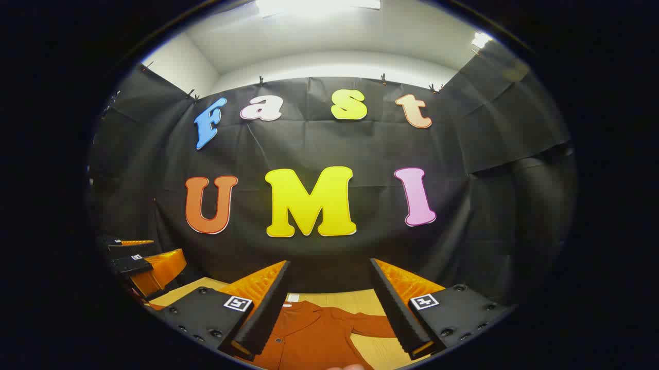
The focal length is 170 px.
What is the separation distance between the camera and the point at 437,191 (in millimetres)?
731

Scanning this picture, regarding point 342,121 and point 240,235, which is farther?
point 342,121

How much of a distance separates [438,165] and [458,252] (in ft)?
1.94

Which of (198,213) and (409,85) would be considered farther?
(409,85)

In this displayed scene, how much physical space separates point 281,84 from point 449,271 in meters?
1.70

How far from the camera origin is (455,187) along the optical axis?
72.6cm

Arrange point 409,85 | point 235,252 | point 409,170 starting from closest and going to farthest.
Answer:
point 235,252, point 409,170, point 409,85

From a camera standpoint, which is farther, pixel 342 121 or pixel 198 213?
pixel 342 121

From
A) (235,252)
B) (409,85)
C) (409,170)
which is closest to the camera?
(235,252)

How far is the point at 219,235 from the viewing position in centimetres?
61.6

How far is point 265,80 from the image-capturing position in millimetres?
898

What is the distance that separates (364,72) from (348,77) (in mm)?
200

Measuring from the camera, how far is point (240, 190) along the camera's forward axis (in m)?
0.67

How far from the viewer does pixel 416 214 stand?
712 mm

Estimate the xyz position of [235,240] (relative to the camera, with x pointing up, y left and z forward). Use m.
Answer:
(-0.260, 0.430, 0.619)

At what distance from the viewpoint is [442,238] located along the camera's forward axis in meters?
0.70

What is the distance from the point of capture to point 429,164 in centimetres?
77.2

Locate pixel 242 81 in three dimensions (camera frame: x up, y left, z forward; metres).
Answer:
(0.906, 0.656, 0.836)

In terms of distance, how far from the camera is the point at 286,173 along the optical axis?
0.72 meters

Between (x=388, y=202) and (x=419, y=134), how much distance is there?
514 millimetres

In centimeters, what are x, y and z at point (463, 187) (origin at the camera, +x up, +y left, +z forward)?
(1.2, -75.3, 72.2)

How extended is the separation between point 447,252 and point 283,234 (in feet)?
2.84

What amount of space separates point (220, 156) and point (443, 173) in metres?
1.21
